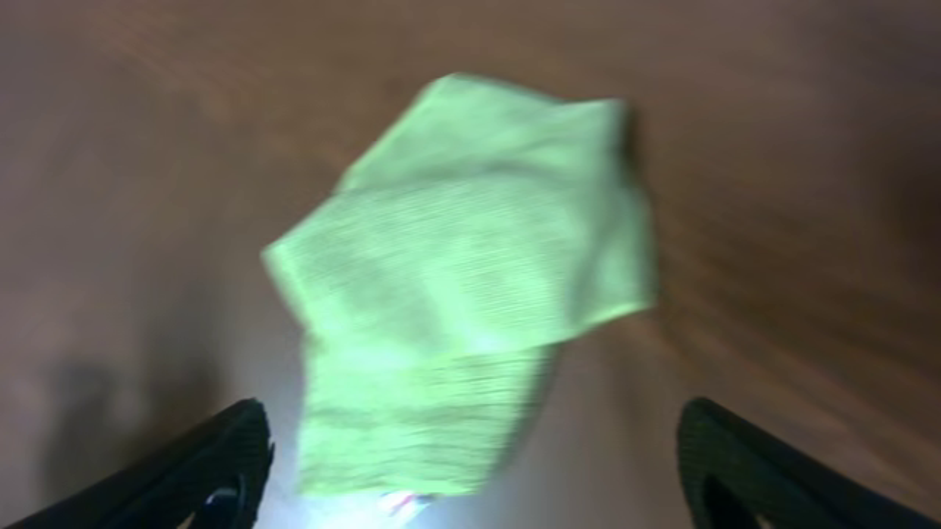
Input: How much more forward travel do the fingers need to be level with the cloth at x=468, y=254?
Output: 15.3 cm
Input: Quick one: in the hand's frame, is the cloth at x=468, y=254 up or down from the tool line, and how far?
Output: down: 2.7 cm
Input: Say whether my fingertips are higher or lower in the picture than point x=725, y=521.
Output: higher
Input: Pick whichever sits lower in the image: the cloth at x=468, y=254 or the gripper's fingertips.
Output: the gripper's fingertips
